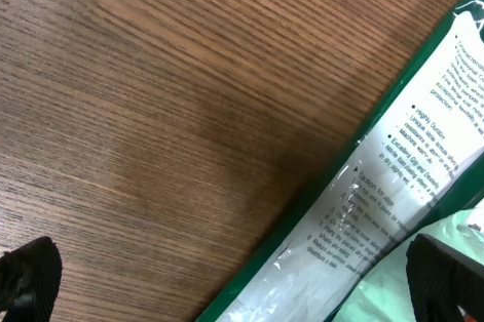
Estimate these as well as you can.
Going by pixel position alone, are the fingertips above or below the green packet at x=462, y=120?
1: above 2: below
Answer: 2: below
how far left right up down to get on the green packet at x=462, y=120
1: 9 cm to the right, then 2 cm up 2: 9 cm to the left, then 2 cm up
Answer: 1: 9 cm to the right, then 2 cm up
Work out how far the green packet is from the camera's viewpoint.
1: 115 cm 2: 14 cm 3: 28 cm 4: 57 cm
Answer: 2: 14 cm
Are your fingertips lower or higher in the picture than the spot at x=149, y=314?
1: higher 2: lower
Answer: 1: higher
